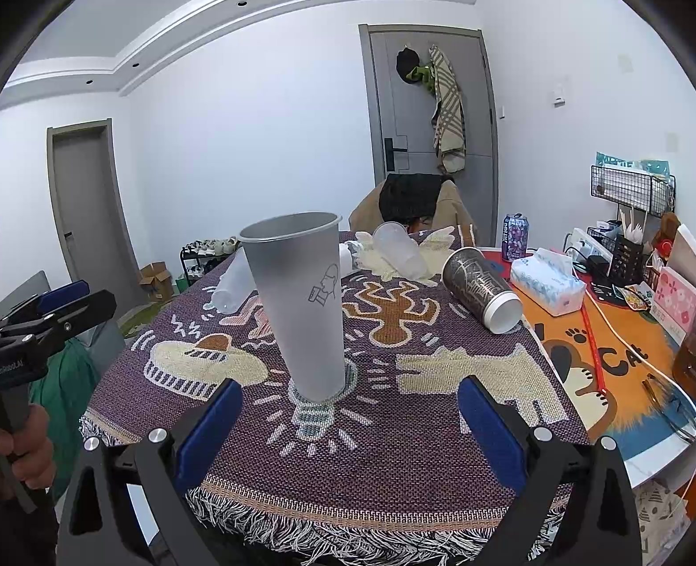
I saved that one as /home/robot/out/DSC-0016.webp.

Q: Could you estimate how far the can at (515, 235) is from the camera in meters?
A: 0.543
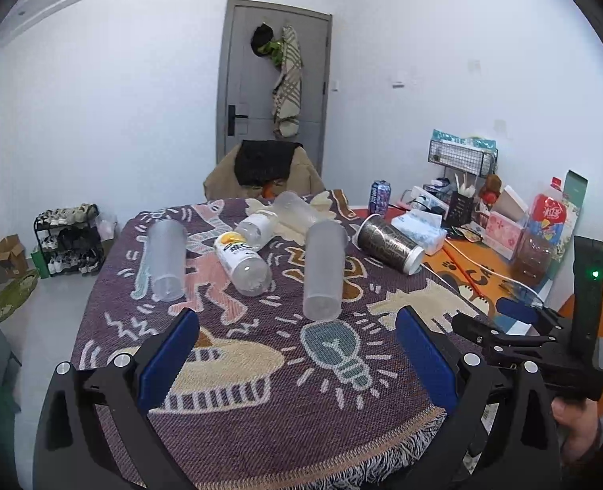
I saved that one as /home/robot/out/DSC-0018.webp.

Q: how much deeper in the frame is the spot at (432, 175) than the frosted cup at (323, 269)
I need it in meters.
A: 0.667
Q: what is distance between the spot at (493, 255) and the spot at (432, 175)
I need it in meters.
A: 0.585
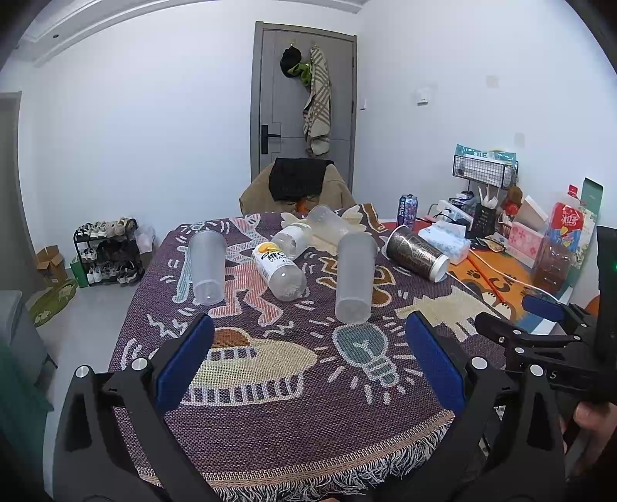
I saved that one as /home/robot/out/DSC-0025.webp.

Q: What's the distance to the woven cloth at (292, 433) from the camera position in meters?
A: 0.195
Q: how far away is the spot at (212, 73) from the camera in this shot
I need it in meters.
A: 1.341
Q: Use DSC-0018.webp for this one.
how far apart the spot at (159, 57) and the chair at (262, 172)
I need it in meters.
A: 1.275
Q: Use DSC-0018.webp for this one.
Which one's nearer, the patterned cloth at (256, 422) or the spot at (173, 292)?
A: patterned cloth at (256, 422)
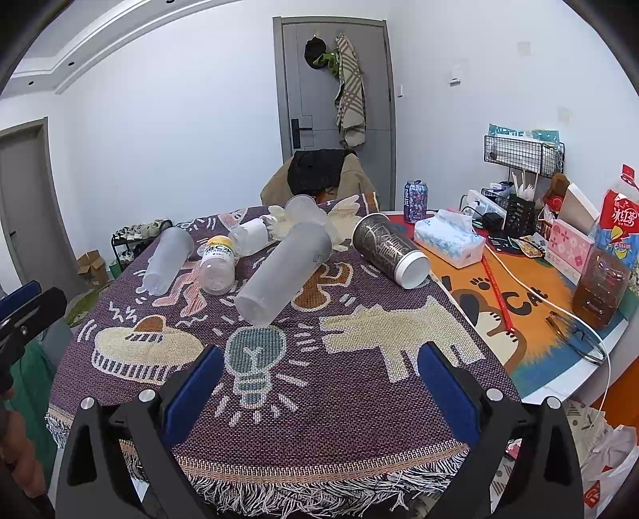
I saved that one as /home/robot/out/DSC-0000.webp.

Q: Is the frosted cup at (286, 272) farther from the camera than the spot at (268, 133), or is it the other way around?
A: spot at (268, 133)
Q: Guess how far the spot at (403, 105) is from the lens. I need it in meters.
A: 1.398
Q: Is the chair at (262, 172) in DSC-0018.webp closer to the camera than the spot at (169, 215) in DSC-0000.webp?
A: yep
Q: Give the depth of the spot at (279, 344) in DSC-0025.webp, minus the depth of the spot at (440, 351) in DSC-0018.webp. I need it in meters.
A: 0.240
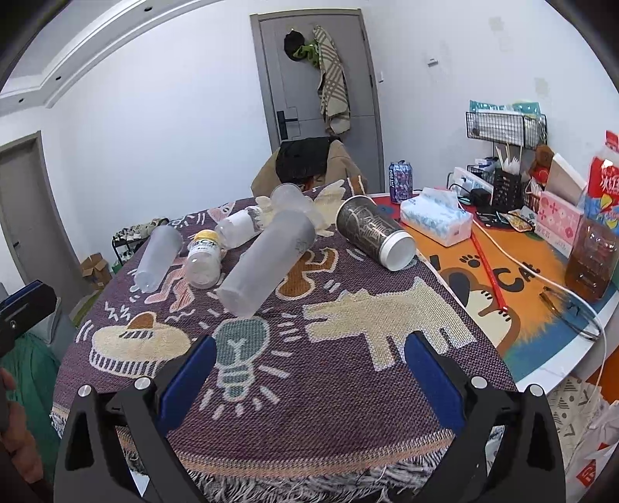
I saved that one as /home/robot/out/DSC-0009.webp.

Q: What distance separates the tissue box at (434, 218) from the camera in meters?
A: 0.399
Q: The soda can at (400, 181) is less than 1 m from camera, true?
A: yep
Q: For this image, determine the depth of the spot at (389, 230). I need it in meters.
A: 0.331
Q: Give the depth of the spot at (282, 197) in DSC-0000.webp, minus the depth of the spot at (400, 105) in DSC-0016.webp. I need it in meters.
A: -0.356
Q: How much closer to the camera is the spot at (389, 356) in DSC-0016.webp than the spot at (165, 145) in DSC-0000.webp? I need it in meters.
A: 1.150
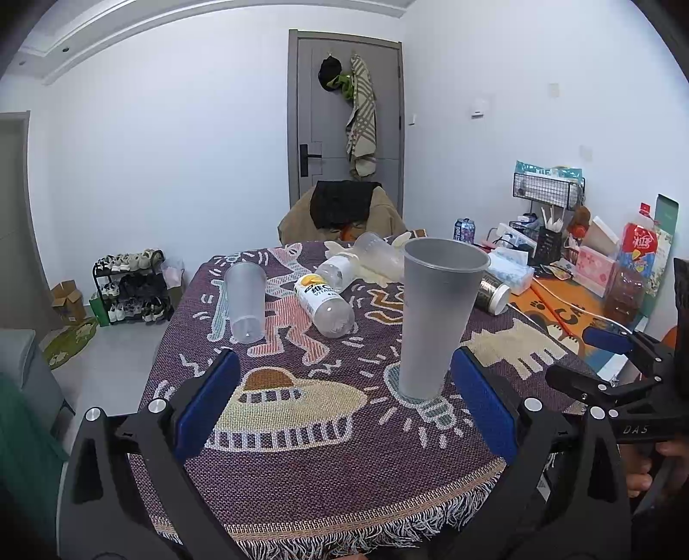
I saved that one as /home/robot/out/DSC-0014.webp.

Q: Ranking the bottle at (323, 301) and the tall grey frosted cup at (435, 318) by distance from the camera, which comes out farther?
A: bottle
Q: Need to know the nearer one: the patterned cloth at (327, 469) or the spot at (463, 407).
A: patterned cloth at (327, 469)
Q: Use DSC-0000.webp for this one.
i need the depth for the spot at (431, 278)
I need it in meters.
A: 0.384
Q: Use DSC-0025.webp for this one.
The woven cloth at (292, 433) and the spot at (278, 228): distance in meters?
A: 0.565
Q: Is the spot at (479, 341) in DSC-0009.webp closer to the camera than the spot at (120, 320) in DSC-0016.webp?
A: yep
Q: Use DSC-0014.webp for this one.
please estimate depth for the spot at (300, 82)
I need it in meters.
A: 1.485
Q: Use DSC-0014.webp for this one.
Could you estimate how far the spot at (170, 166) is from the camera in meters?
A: 1.451
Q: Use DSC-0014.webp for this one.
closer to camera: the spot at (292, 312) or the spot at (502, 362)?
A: spot at (502, 362)
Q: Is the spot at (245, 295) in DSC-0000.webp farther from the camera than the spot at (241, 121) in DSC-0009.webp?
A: nope
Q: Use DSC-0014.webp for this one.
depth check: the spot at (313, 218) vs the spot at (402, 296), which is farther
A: spot at (313, 218)
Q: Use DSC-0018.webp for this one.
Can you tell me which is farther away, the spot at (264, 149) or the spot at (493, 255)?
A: spot at (264, 149)
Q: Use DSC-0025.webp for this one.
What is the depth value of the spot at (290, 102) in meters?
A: 1.639
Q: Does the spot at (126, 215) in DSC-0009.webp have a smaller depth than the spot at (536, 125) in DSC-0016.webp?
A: nope
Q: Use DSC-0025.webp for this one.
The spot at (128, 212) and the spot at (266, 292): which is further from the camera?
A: spot at (128, 212)
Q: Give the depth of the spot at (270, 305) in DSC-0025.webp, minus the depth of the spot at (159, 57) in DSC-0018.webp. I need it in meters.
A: -0.736
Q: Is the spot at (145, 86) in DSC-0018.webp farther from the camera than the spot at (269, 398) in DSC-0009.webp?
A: yep
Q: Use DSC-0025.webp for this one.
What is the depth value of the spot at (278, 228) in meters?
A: 0.695
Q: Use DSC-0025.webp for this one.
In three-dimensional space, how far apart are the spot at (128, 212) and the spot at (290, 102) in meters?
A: 1.607
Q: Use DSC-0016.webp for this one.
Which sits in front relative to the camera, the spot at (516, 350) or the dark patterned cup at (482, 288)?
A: spot at (516, 350)
